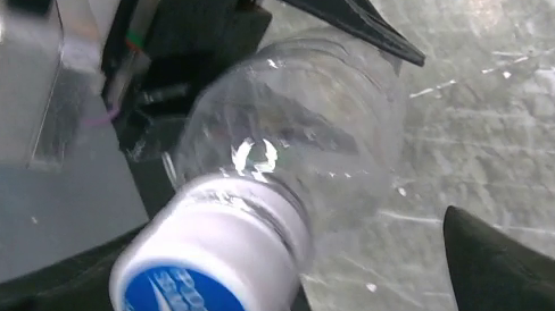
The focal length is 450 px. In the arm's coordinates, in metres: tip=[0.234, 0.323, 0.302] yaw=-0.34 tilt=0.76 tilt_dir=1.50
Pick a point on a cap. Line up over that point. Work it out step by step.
Cap: at (207, 284)
Going straight down, the gripper lands at: (318, 217)
Offset right in the picture ~ 0.002 m
Offset up in the picture ~ 0.008 m, after correcting for the viewing angle (in raw pixels, the point is below the landing spot)
Picture right, in the arm's axes = (cos(yaw), sin(yaw)) = (cos(-0.34), sin(-0.34)) = (0.943, -0.333)
Picture up, in the arm's axes = (-sin(yaw), cos(yaw)) = (0.333, 0.943)
Move = offset right * picture right + offset up * picture up = 0.002 * (0.943, -0.333) + 0.008 * (0.333, 0.943) = (0.005, 0.007) m
New position = tip + move = (0.234, 0.323) + (0.005, 0.007) = (0.239, 0.330) m
Distance to move = sqrt(0.005**2 + 0.007**2) = 0.009 m
Lined up before moving (within 0.02 m)? 0.009 < 0.02, so yes
